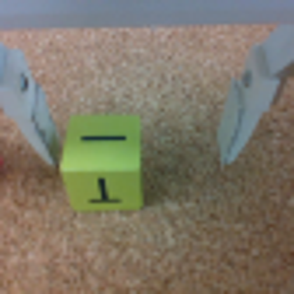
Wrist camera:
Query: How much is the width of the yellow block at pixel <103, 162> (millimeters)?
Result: 32 mm.
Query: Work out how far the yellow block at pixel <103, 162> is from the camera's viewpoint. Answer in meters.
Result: 0.153 m.
